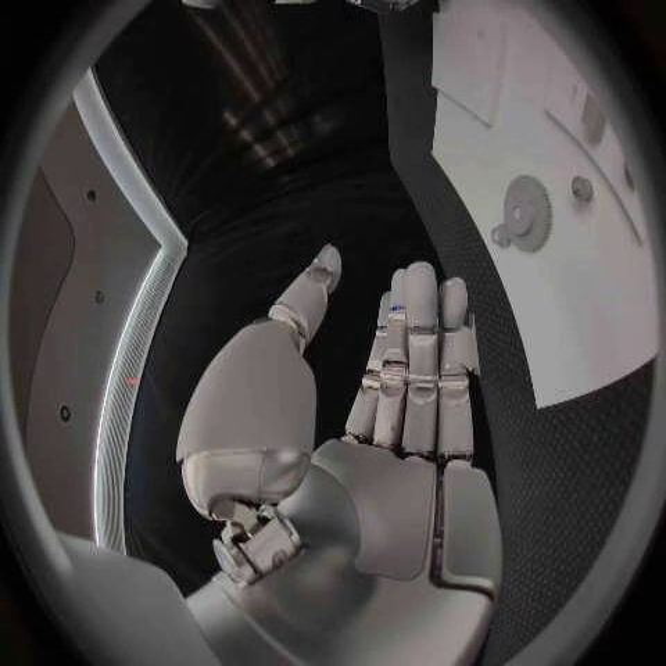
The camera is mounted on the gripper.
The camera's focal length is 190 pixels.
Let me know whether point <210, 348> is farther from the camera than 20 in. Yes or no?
yes
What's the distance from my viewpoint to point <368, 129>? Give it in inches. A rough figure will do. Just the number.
42
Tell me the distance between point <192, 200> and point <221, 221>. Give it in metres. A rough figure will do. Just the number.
0.37
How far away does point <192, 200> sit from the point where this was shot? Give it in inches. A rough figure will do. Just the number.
53
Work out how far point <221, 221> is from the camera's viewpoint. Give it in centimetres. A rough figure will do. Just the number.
150
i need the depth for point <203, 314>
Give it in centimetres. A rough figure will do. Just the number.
116
